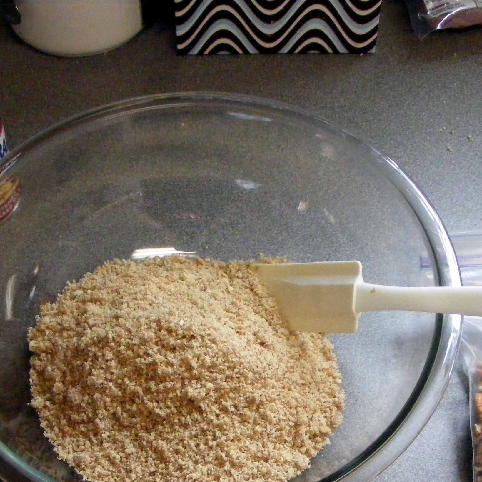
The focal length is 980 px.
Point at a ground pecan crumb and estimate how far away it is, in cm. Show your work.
Pixel: (180, 383)
Opposite edges: (31, 345), (339, 424)
Apparent size = √((339 - 31)² + (424 - 345)²) = 318 px
Physical size ≈ 18.3 cm
Distance = focal length × physical size / apparent size = 980 × 18.3 / 318 = 56.4 cm
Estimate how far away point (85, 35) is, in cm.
72.8
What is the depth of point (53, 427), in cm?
57.2
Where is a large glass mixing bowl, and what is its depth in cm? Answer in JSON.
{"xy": [208, 215], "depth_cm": 66.5}
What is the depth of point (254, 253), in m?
0.652
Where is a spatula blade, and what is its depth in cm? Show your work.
Pixel: (314, 294)
Opposite edges: (254, 271), (359, 314)
Apparent size = √((359 - 254)² + (314 - 271)²) = 113 px
Physical size ≈ 6.8 cm
Distance = focal length × physical size / apparent size = 980 × 6.8 / 113 = 59.0 cm
